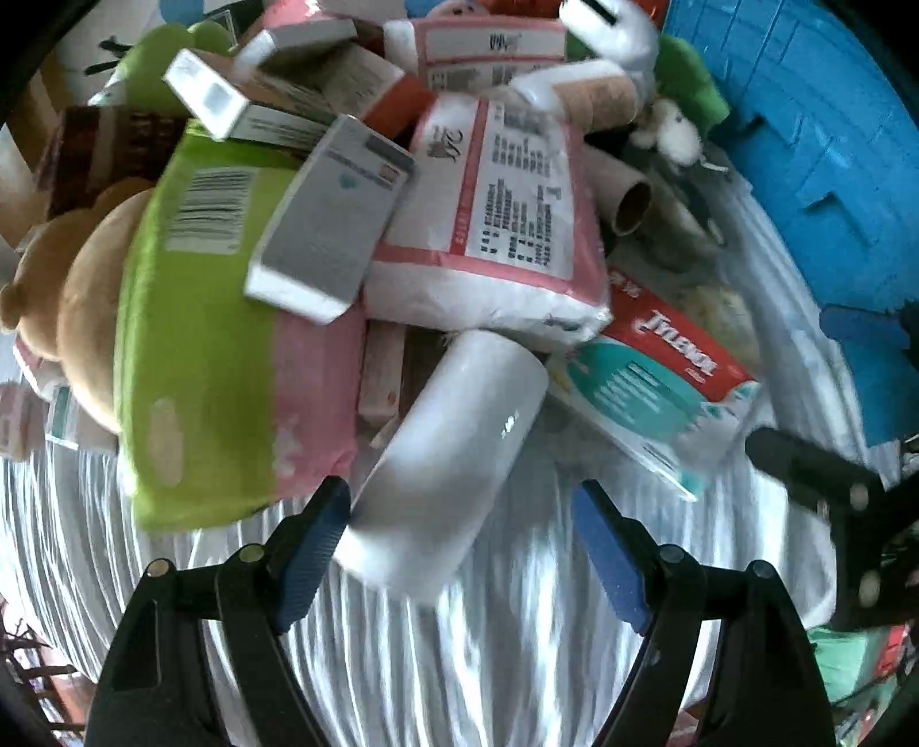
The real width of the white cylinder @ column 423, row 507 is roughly 4 centimetres.
